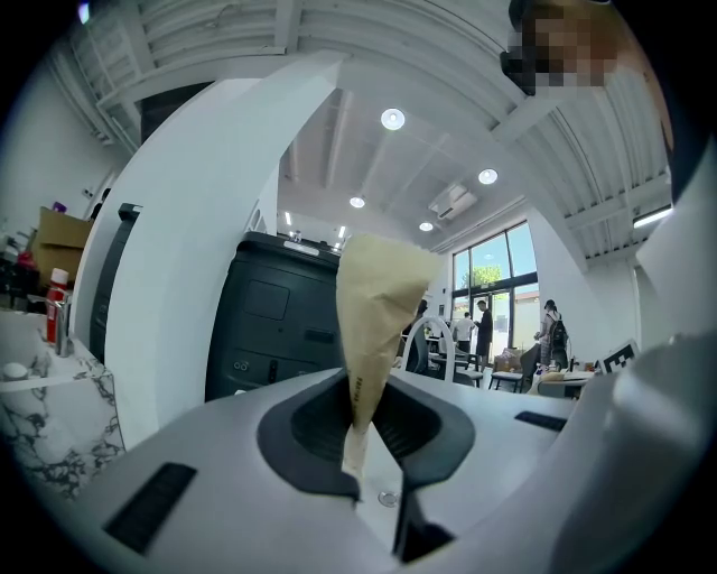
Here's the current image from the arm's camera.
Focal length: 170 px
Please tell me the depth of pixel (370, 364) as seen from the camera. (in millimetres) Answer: 74
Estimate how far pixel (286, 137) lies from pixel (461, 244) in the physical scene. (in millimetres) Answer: 6179
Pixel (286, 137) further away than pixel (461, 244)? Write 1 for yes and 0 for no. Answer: 0
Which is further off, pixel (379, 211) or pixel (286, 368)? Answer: pixel (379, 211)
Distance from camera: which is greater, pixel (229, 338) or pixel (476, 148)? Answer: pixel (476, 148)
